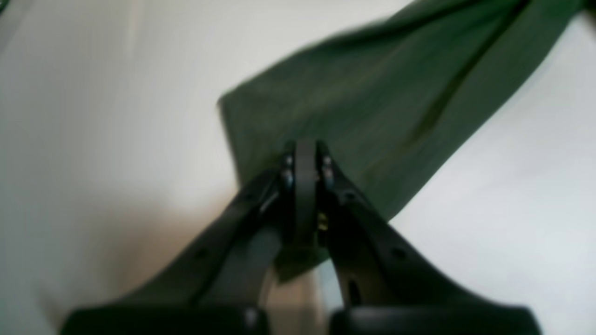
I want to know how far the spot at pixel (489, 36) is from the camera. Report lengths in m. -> 0.143 m
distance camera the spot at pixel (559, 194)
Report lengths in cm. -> 11.6 cm
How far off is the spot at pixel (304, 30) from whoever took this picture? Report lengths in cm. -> 16.3 cm
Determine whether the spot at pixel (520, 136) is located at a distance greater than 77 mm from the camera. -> Yes
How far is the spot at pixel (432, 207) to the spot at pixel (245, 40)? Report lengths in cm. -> 15.3 cm
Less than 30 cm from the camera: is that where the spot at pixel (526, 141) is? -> Yes
